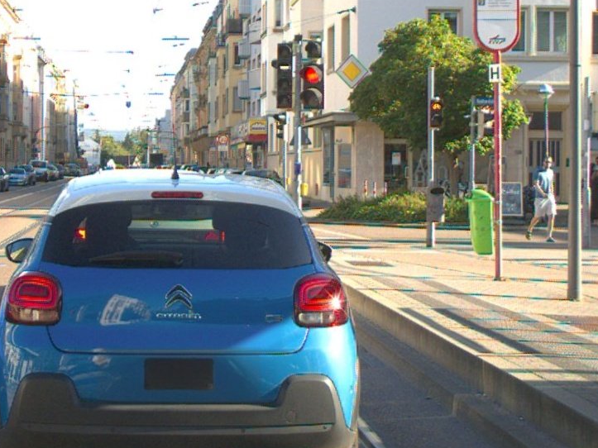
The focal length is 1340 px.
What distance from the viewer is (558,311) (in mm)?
12057

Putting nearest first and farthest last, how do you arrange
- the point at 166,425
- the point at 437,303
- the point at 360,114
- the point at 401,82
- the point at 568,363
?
the point at 166,425
the point at 568,363
the point at 437,303
the point at 401,82
the point at 360,114

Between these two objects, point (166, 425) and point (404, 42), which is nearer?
point (166, 425)

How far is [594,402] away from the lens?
705 cm

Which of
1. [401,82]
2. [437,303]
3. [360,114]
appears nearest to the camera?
[437,303]

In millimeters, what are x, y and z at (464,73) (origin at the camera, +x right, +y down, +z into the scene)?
(4721, -4142, 38815)

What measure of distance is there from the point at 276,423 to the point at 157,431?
1.68 ft

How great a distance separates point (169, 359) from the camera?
574cm

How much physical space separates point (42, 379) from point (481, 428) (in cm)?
317

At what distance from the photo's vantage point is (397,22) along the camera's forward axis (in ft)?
160

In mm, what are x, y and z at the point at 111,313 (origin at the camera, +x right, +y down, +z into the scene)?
(-814, 373, 5773)

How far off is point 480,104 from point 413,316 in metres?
28.6

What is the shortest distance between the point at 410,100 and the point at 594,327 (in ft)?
94.3

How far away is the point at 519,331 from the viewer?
10.1 meters

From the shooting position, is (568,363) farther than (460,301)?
No

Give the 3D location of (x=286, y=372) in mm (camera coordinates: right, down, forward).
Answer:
(-55, 605, 5775)

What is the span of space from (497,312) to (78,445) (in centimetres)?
631

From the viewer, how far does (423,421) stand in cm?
836

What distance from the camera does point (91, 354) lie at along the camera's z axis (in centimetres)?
575

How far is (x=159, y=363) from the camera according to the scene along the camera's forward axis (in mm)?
5727

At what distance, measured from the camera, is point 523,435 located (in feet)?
23.9

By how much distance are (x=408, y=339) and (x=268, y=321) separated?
17.8 feet

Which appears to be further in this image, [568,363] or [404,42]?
[404,42]
